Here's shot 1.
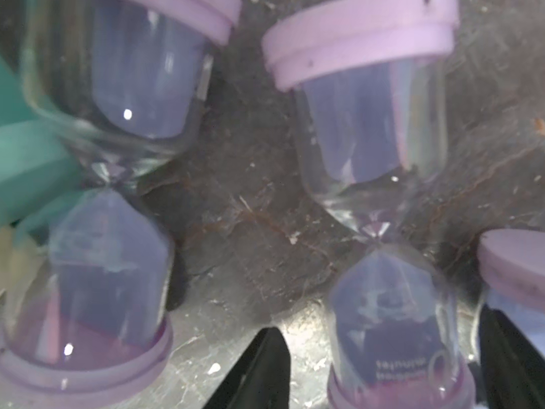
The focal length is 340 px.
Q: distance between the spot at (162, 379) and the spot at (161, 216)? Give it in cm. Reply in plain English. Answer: Roughly 5.1 cm.
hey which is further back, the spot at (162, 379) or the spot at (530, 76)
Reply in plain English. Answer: The spot at (162, 379), it's more distant.
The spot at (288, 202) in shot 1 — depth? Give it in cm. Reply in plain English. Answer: Approximately 10.3 cm.
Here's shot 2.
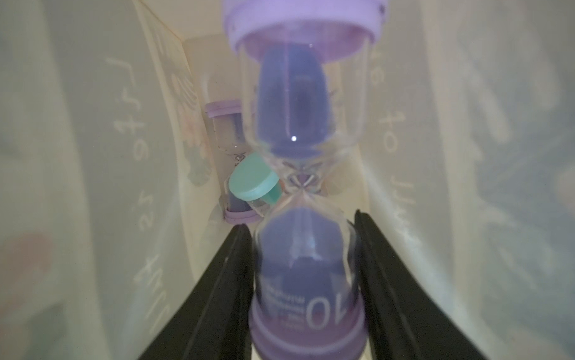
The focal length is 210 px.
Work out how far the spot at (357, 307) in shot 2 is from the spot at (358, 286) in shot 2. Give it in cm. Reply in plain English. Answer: It's about 0.6 cm.
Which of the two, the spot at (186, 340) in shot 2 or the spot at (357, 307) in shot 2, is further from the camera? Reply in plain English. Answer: the spot at (357, 307) in shot 2
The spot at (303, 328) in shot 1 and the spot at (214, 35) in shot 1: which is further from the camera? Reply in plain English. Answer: That would be the spot at (303, 328) in shot 1.
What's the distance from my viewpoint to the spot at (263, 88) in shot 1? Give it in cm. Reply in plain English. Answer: About 9.7 cm.
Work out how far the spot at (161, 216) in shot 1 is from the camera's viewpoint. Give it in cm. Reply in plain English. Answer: 10.5 cm or so.
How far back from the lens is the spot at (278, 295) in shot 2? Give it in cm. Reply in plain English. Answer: Roughly 7.4 cm.
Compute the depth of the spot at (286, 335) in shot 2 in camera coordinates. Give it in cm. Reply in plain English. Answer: 7.1 cm or so.
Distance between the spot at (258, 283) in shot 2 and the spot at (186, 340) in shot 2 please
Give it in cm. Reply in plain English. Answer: About 3.2 cm apart.
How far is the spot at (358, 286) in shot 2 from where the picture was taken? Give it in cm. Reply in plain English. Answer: 7.8 cm from the camera.
